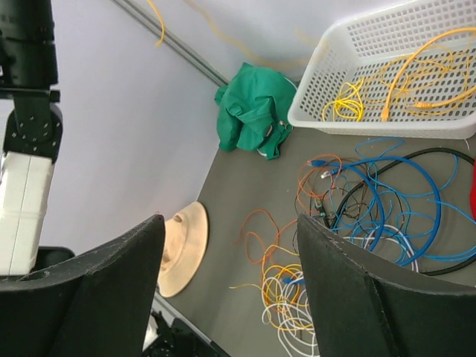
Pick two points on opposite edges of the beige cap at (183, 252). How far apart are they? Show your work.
True span ≈ 25.9 cm
Opposite edges: (178, 293), (189, 205)
Span in the image = sqrt((189 - 178)^2 + (293 - 205)^2) = 89 px
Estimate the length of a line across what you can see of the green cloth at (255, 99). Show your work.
True span ≈ 20.7 cm
Opposite edges: (245, 149), (262, 67)
Span in the image = sqrt((262 - 245)^2 + (149 - 67)^2) = 84 px
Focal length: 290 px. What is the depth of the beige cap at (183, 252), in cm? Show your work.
Distance from the camera = focal length * true span / span in the image = 290 * 25.9 / 89 = 84.4 cm
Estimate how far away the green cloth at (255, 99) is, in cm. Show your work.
Distance from the camera = focal length * true span / span in the image = 290 * 20.7 / 84 = 71.5 cm
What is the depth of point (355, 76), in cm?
67.3
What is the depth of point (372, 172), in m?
0.55
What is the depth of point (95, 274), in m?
0.07
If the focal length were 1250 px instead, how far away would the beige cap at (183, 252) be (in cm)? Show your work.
Distance from the camera = focal length * true span / span in the image = 1250 * 25.9 / 89 = 363.8 cm
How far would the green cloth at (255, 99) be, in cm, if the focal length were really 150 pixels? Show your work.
Distance from the camera = focal length * true span / span in the image = 150 * 20.7 / 84 = 37.0 cm
